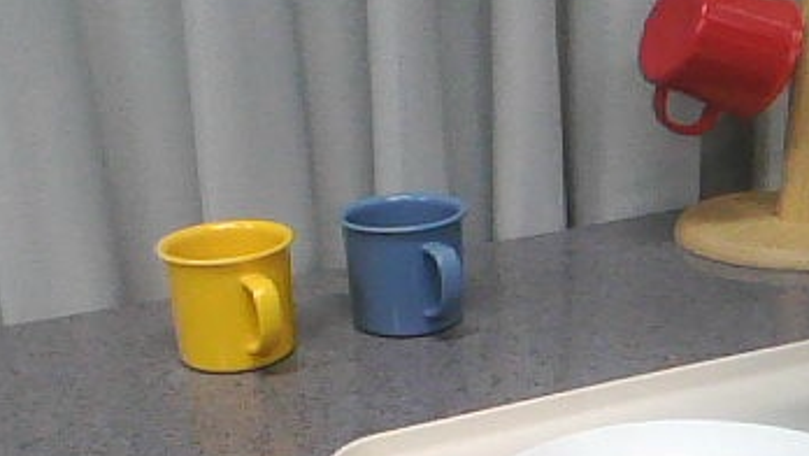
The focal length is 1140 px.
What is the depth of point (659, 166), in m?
0.84
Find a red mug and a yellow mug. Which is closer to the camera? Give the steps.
Red mug: pixel (724, 43), depth ~ 67.2 cm
Yellow mug: pixel (233, 264), depth ~ 60.2 cm
Compare the depths: 60.2 < 67.2
Closer: yellow mug
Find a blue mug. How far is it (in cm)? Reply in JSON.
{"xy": [403, 240], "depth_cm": 63.6}
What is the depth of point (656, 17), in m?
0.72
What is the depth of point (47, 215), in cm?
72.4
